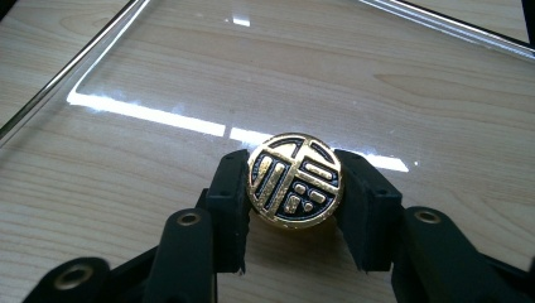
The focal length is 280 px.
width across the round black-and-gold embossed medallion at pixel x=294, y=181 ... 0.029 m
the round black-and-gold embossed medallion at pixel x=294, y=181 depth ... 0.086 m
